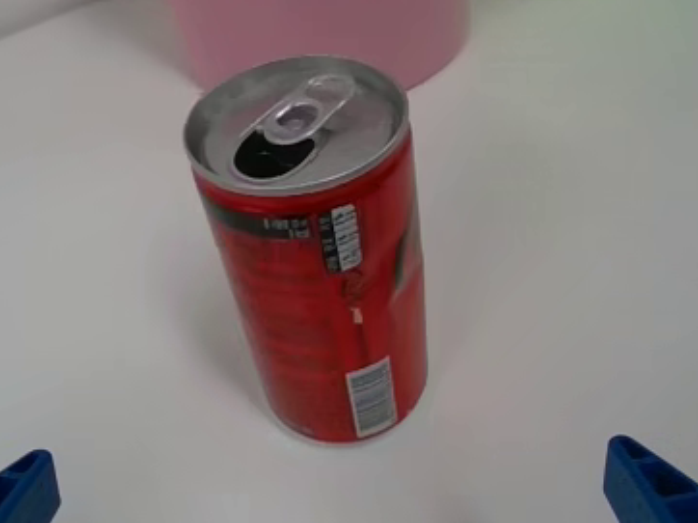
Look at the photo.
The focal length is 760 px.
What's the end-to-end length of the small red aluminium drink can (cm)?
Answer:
10.5
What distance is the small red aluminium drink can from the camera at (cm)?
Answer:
15.6
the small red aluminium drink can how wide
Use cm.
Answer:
4.7
